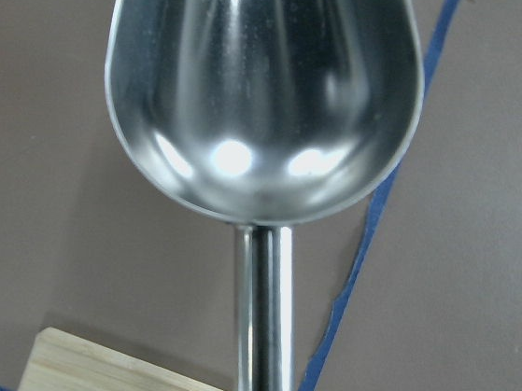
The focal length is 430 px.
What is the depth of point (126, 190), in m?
0.294
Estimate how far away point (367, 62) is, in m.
0.169
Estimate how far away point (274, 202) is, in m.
0.159
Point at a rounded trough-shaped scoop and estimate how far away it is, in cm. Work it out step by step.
Location: (263, 104)
Opposite edges: (108, 106), (419, 106)
Apparent span = 419 - 108 = 311 px
Real span ~ 11.4 cm
Depth = focal length * real span / apparent span = 430 * 11.4 / 311 = 15.8 cm
